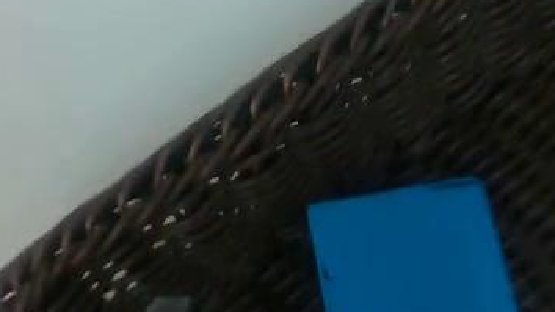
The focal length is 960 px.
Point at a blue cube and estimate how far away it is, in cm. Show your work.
Position in the image: (416, 290)
Opposite edges: (323, 309), (509, 274)
Apparent size = sqrt((509 - 323)^2 + (309 - 274)^2) = 189 px
Physical size: about 5.0 cm
Depth = focal length * physical size / apparent size = 960 * 5.0 / 189 = 25.4 cm
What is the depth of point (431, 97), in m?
0.312
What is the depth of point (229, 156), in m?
0.276
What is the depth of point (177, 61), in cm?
35.7
